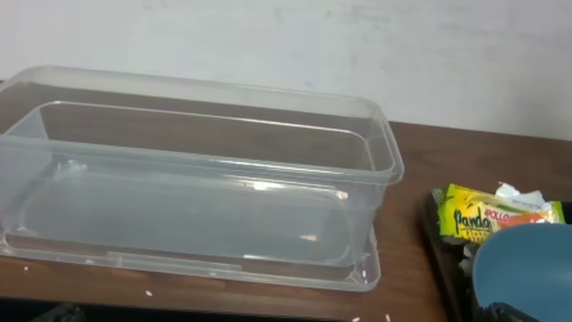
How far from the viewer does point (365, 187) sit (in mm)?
290

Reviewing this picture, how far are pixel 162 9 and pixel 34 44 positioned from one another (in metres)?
0.192

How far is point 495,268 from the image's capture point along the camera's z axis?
314 millimetres

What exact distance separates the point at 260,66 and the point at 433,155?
26.1 centimetres

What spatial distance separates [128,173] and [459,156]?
42.8cm

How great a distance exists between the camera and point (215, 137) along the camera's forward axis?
0.401 metres

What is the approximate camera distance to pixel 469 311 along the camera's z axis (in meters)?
0.305

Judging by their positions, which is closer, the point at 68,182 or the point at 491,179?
the point at 68,182

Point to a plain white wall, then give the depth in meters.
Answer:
(381,23), 0.556 meters

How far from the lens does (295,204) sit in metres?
0.301

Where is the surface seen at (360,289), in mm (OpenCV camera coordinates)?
(57, 100, 321)

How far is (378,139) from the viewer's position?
0.343 m

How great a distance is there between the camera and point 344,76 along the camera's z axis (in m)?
0.593

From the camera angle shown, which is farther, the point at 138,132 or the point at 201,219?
the point at 138,132

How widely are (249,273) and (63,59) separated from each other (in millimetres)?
448

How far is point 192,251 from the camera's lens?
1.088 ft

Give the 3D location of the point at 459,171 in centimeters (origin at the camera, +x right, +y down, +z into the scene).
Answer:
(21.1, 1.4, 51.3)
